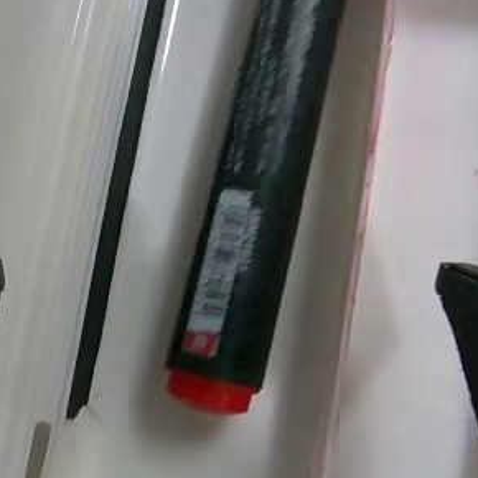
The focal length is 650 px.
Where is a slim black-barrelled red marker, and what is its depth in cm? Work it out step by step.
Position in the image: (223, 340)
Endpoints: (231, 109), (316, 128)
Apparent span = √((316 - 231)² + (128 - 109)²) = 87 px
Real span ≈ 1.7 cm
Depth = focal length × real span / apparent span = 650 × 1.7 / 87 = 12.7 cm
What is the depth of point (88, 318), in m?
0.136
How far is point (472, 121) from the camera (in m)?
0.134
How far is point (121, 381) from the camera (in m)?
0.135
